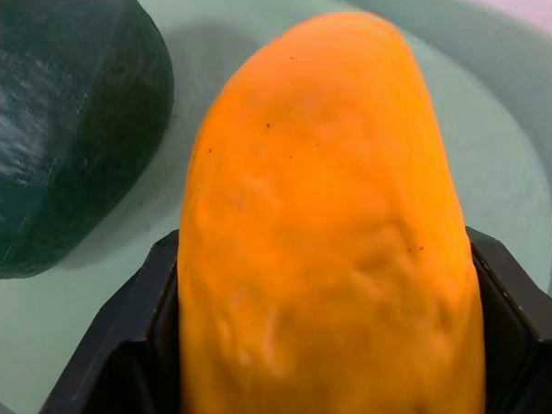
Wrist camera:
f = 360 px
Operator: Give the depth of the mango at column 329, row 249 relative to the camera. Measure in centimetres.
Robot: Looks like 5.6 cm.
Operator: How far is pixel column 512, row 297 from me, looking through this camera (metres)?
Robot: 0.061 m or so.
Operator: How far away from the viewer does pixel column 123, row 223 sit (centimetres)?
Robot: Approximately 10.5 cm.
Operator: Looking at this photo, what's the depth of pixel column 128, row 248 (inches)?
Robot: Around 4.1 in.
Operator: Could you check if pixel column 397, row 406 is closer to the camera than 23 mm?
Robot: No
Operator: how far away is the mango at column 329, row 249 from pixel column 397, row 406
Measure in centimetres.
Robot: Around 2.5 cm.
